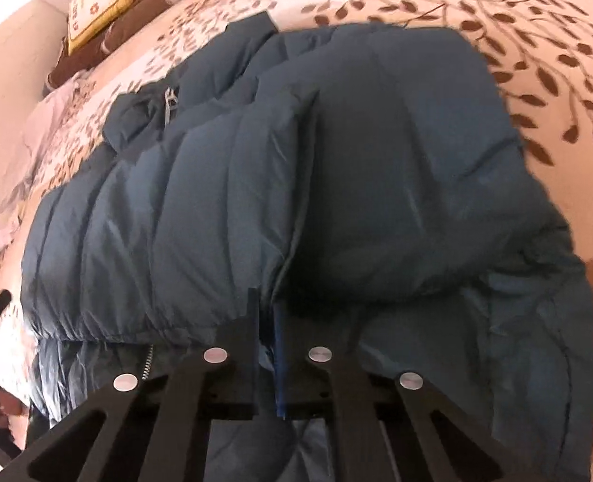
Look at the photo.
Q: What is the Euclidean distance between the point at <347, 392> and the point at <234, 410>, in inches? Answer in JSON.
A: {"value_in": 1}
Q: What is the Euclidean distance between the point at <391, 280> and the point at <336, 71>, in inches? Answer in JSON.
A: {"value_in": 5}
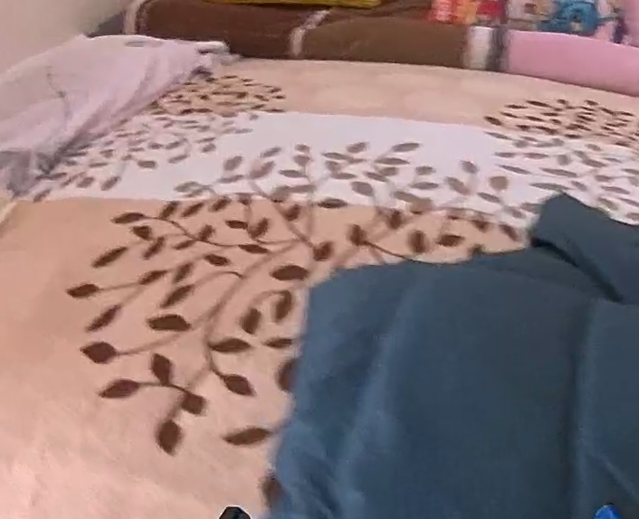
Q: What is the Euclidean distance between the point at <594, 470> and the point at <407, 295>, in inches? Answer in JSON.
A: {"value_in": 4}
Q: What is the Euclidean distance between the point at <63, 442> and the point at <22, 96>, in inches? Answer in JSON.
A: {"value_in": 23}
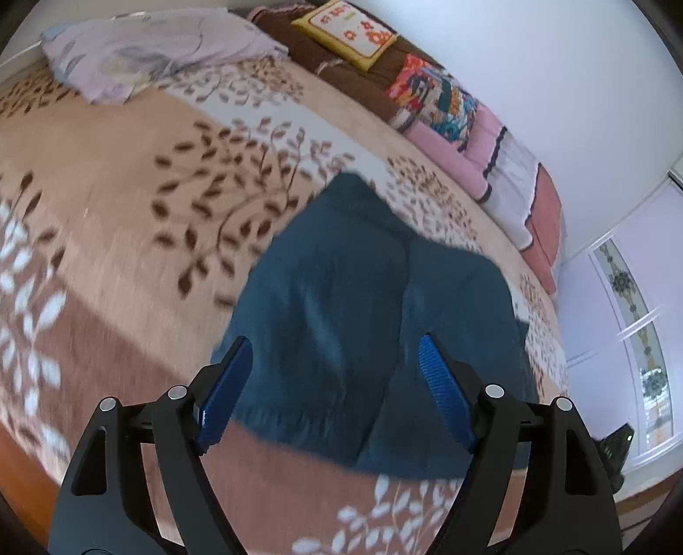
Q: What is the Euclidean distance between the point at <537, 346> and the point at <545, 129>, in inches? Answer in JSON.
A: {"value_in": 49}
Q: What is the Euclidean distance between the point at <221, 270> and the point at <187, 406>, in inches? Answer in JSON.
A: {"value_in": 8}
